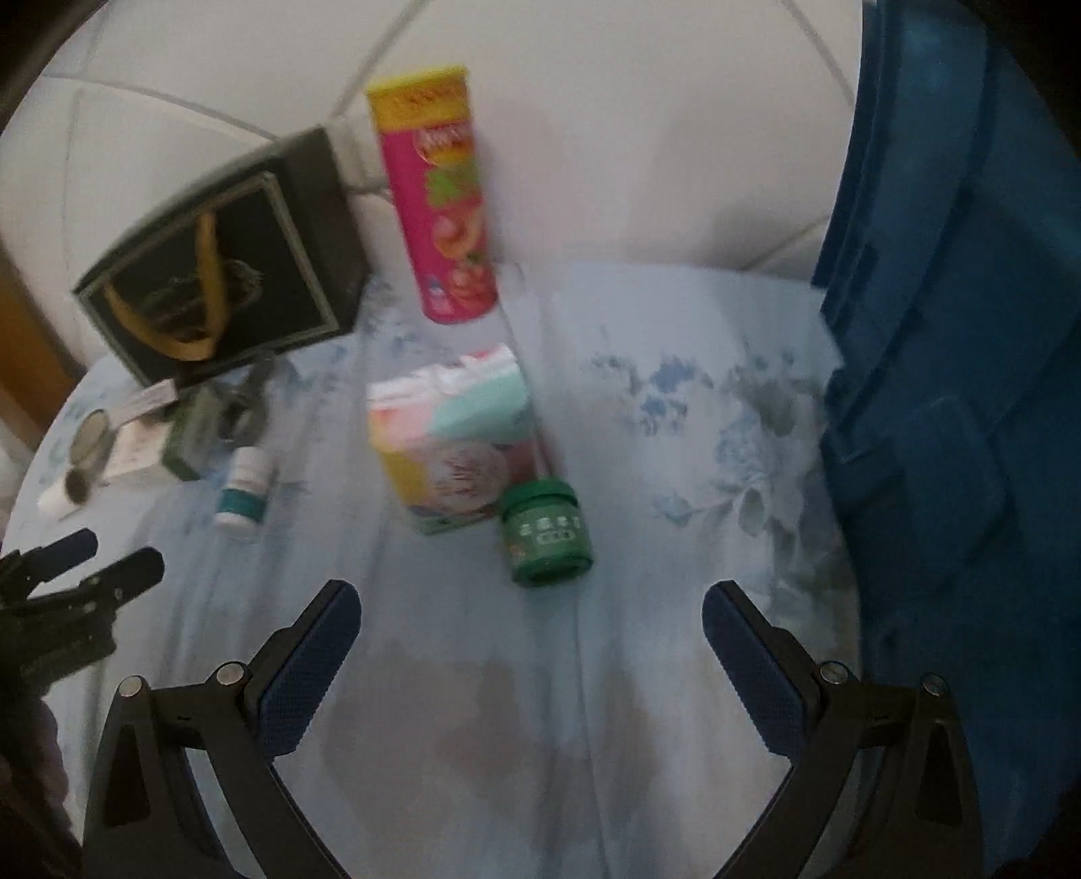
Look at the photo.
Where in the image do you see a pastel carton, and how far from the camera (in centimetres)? <453, 440>, 17.4 centimetres
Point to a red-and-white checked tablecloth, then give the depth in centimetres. I can't see the red-and-white checked tablecloth here.
